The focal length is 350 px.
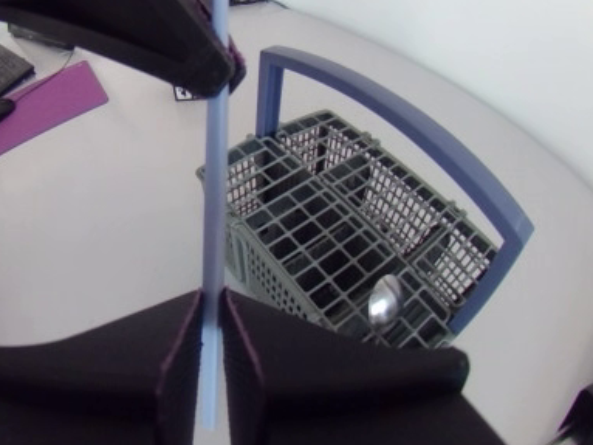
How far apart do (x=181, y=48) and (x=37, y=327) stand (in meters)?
0.36

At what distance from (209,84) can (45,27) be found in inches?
2.11

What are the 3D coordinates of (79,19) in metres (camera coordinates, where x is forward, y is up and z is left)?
(0.072, 0.057, 0.057)

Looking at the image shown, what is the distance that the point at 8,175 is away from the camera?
16.36 inches

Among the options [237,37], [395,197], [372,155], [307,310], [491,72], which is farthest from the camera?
[237,37]

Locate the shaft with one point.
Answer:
(217, 148)

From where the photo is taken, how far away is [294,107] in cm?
53.7

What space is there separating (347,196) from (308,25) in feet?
2.22

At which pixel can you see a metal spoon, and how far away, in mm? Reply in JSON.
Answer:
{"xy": [383, 301], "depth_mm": 193}

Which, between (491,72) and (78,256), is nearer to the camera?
(78,256)

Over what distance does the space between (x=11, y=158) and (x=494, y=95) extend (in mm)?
895

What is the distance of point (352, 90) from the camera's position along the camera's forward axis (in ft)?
0.61

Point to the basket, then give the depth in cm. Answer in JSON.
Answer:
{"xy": [355, 217], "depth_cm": 25.1}

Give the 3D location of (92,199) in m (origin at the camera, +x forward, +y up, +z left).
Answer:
(0.399, 0.029, 0.261)

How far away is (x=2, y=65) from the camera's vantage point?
625 mm

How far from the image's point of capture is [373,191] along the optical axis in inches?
10.58

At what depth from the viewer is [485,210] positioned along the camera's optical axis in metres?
0.15

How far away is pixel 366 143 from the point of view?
1.000ft

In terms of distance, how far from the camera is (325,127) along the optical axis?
0.32 metres

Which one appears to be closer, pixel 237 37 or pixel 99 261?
pixel 99 261
